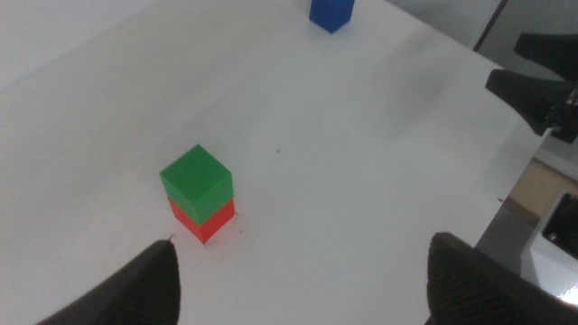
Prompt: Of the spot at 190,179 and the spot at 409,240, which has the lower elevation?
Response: spot at 409,240

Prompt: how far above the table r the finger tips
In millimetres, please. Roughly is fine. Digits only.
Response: 342

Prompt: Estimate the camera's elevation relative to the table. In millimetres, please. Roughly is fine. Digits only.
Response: 459

